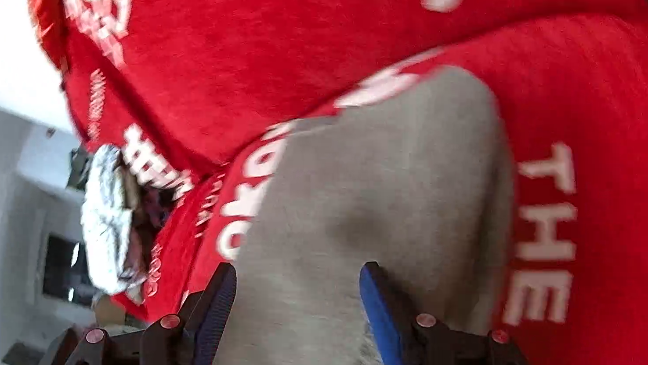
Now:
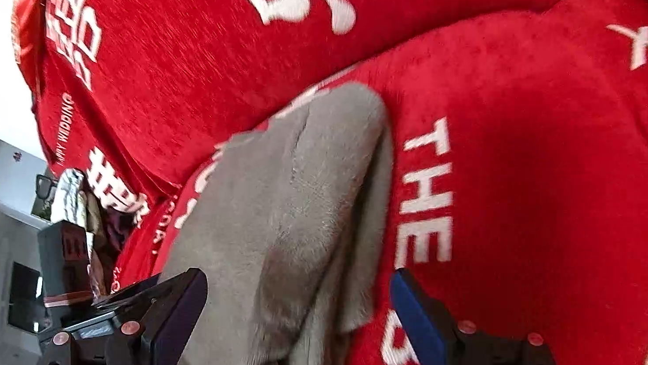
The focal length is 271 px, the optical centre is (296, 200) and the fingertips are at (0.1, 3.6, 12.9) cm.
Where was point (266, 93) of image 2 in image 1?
[339, 72]
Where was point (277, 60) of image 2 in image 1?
[357, 35]
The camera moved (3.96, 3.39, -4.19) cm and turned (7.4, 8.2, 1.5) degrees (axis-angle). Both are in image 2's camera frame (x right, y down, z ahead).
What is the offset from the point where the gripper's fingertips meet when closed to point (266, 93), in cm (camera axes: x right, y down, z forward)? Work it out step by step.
In image 1: (339, 72)
Lens distortion: too large to triangulate
Depth ~ 31.9 cm
Right of the camera ~ -3.8 cm
Down from the camera ~ -13.4 cm
From the fingertips = (right, down, depth) - fingertips = (-3.8, -13.4, 31.9) - (0.1, 3.6, 12.9) = (-3.9, -17.0, 19.0) cm
Would the fingertips close on that exact spot? no
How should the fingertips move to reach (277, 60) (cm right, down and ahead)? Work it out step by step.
In image 1: (357, 35)
Lens distortion: too large to triangulate
Depth ~ 26.6 cm
Right of the camera ~ -2.1 cm
Down from the camera ~ -15.2 cm
From the fingertips = (right, down, depth) - fingertips = (-2.1, -15.2, 26.6) - (0.1, 3.6, 12.9) = (-2.2, -18.8, 13.7) cm
Would the fingertips close on that exact spot? no
